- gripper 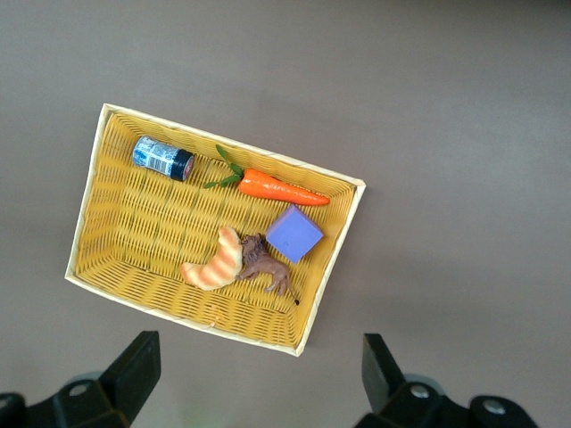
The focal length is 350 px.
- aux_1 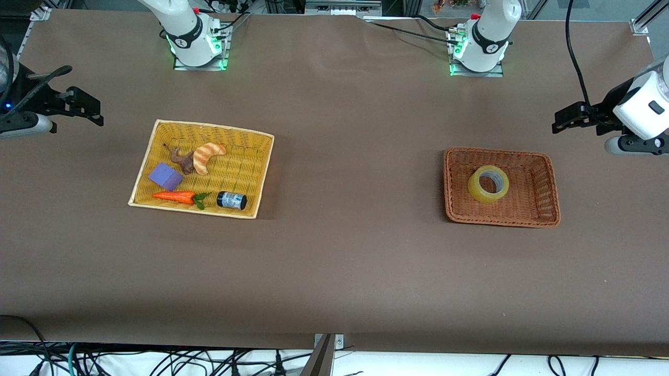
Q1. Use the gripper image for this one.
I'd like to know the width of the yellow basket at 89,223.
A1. 365 millimetres

